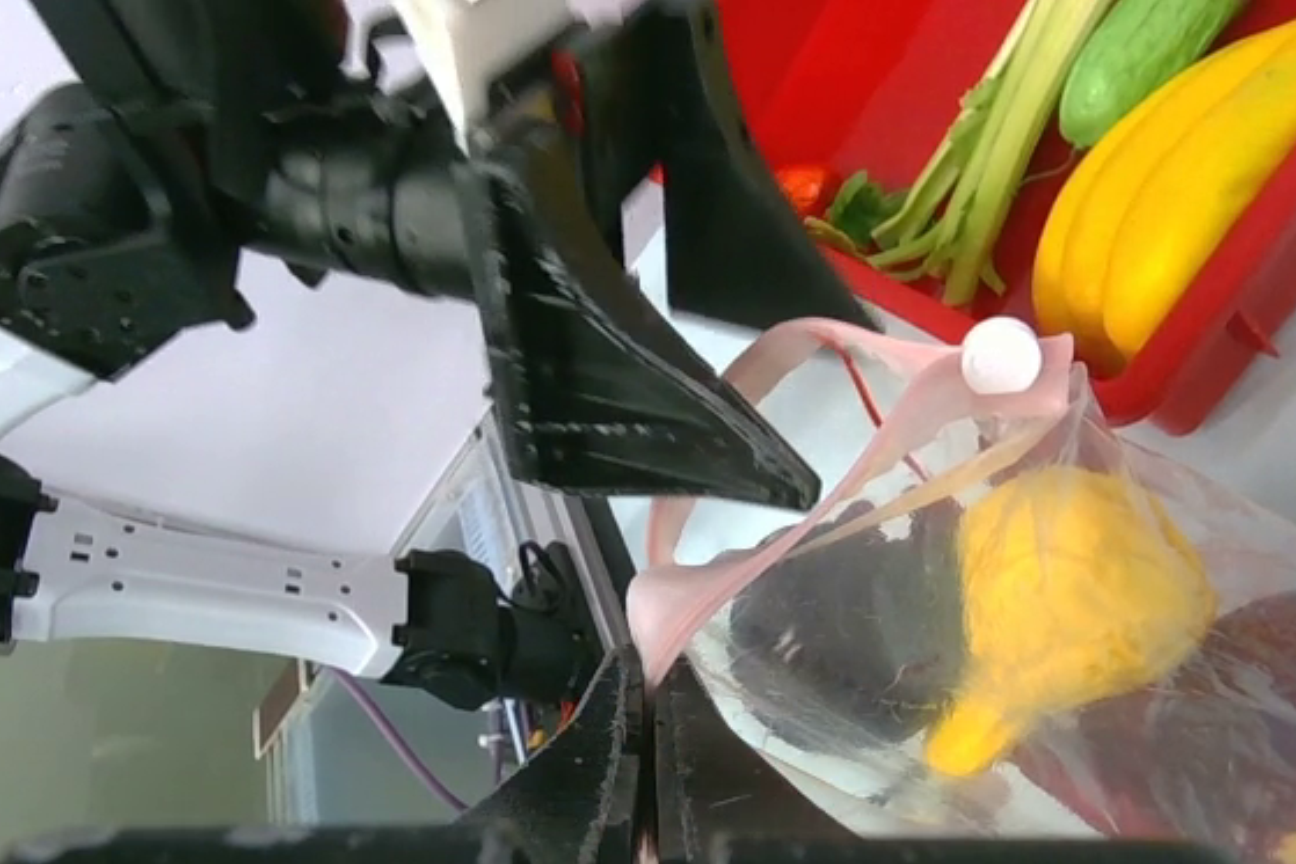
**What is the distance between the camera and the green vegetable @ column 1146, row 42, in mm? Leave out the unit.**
383

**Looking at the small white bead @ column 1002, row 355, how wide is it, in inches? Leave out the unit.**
0.7

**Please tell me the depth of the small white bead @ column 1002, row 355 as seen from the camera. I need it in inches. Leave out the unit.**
7.5

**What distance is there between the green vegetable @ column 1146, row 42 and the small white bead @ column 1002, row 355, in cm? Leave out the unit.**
29.5

